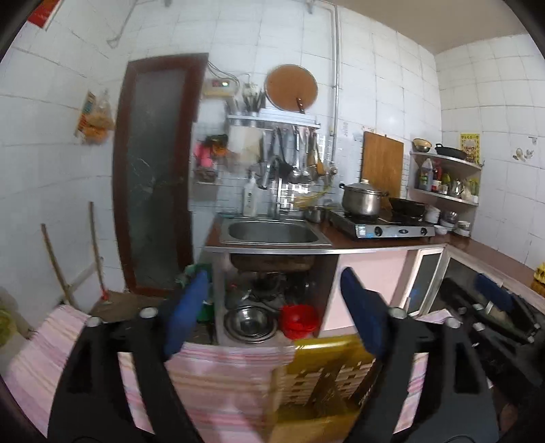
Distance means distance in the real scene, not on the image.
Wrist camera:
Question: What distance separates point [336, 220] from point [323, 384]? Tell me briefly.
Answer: About 1.12 m, straight-line.

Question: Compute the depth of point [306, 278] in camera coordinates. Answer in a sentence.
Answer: The depth is 1.26 m.

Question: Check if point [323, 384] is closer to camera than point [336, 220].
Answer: Yep.

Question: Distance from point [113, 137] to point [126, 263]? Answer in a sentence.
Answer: It's about 0.98 m.

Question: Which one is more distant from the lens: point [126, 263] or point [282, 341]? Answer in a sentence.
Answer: Point [126, 263] is further away.

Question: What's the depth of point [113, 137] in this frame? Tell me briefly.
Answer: Roughly 1.13 m from the viewpoint.

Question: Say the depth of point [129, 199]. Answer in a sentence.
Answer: It's 1.27 m away.

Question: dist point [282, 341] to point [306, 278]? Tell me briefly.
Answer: 0.42 m or so.

